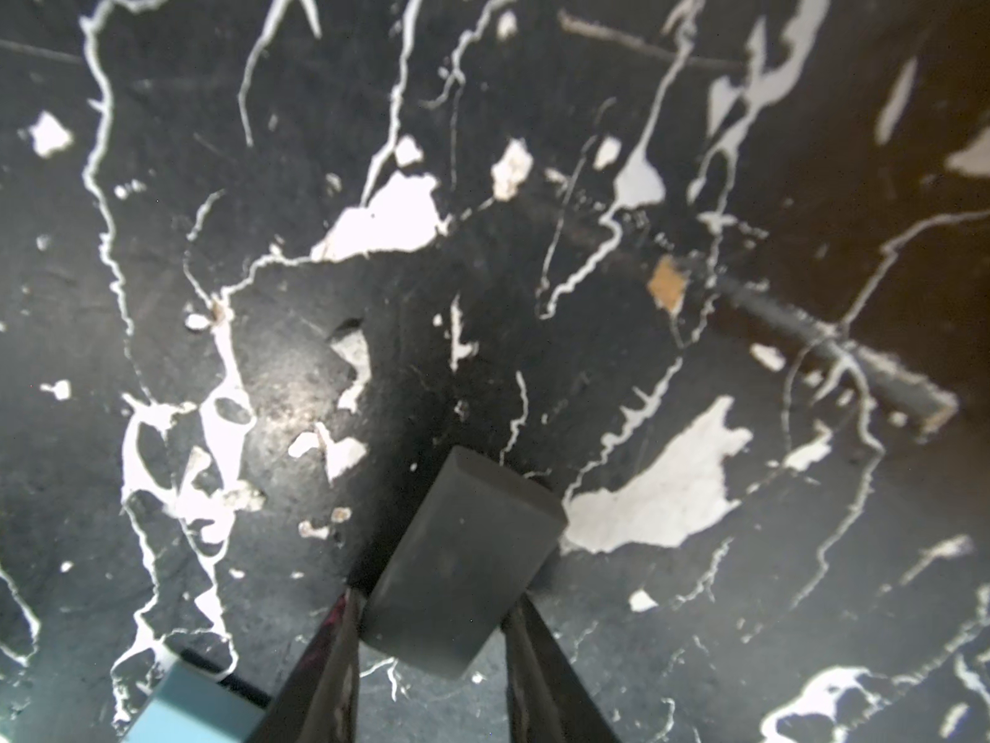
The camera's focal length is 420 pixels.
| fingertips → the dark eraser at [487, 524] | 3cm |
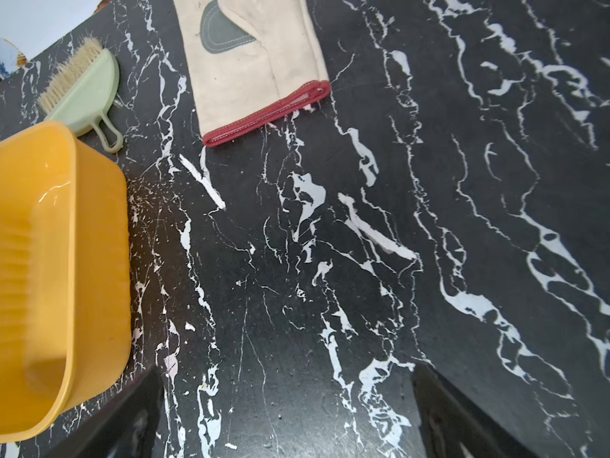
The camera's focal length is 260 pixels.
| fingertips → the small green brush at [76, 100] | 41cm |
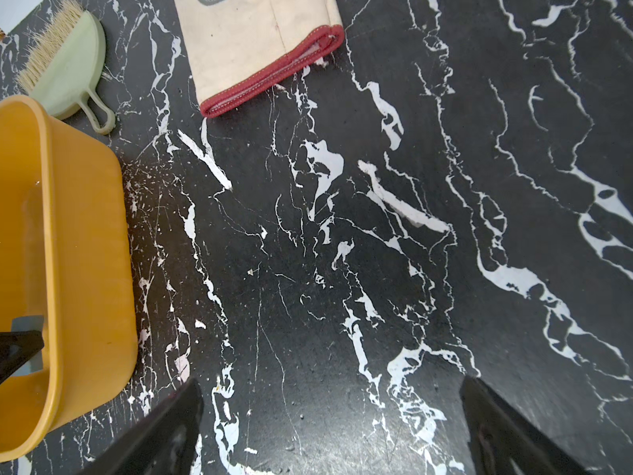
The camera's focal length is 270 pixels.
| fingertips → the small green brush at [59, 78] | 42cm |
